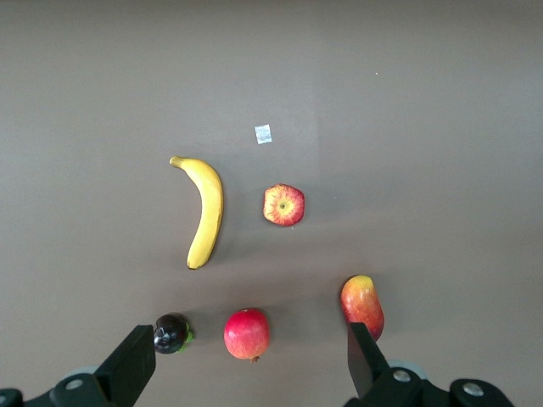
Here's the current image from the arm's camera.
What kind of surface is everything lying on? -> Everything is lying on a plain, smooth grey surface.
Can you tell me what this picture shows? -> It shows a banana and several other pieces of produce spread out on a plain grey surface, with the black fingers of a gripper at the bottom edge.
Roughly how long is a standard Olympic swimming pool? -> 50 metres
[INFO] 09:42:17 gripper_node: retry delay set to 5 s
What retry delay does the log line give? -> The retry delay is 5 s.
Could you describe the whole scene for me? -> A yellow banana and a red and yellow apple lie near the middle of a plain grey surface, with a small pale square tag above them. Lower down are a shiny dark purple item with a bit of green, a round red fruit, and a red and yellow fruit. Two black gripper fingers reach in from the bottom corners.
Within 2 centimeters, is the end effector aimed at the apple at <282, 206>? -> No.
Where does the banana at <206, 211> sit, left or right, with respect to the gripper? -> left
